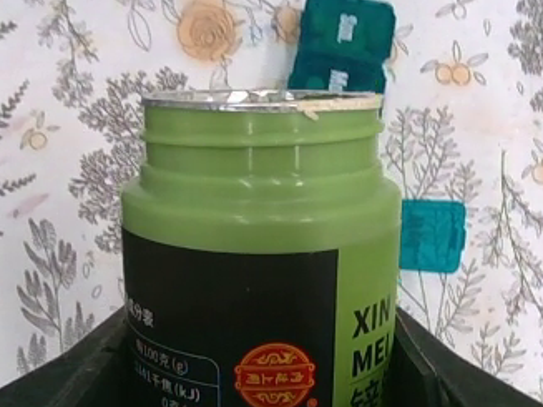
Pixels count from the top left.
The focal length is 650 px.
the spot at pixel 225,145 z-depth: 0.09 meters
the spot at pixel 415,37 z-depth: 0.31 meters
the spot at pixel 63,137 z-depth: 0.29 meters
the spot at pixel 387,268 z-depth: 0.10 meters
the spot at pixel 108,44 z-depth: 0.30 meters
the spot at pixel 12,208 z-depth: 0.28 meters
